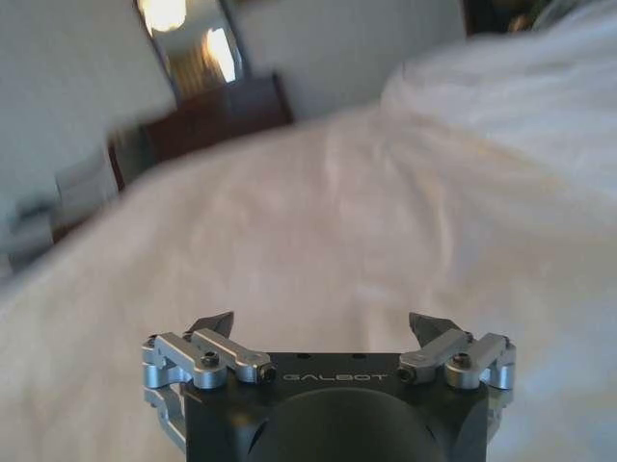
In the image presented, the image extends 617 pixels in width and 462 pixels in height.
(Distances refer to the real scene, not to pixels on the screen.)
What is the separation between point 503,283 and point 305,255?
24.4 cm

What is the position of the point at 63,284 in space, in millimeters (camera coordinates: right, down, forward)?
(-449, 94, 701)

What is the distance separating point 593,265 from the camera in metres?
0.32

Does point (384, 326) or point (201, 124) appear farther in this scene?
point (201, 124)

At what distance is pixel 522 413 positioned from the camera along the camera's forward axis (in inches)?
8.91

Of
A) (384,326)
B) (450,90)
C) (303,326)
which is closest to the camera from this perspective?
(384,326)

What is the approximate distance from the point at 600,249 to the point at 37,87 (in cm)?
407.3

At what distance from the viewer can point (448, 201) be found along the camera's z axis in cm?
49.0

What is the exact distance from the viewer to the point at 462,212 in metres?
0.46

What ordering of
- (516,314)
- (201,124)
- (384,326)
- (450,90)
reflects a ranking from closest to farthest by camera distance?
(516,314) → (384,326) → (450,90) → (201,124)

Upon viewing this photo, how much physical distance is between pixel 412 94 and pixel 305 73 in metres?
2.37

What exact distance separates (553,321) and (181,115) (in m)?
3.01

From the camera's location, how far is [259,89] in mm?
2830

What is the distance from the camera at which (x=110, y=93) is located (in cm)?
325.5

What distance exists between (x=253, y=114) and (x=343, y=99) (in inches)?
34.31

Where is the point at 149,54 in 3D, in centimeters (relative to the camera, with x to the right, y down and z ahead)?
(-128.6, -150.5, 313.7)

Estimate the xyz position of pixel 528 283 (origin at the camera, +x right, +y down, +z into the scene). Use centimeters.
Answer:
(19.2, 4.2, 32.0)

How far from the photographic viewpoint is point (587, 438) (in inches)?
8.00

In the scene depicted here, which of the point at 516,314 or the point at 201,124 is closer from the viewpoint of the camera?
the point at 516,314

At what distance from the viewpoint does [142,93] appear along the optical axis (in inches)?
128.23

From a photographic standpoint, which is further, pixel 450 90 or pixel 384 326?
pixel 450 90

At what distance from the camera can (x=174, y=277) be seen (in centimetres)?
56.5

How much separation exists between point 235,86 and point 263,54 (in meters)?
0.55
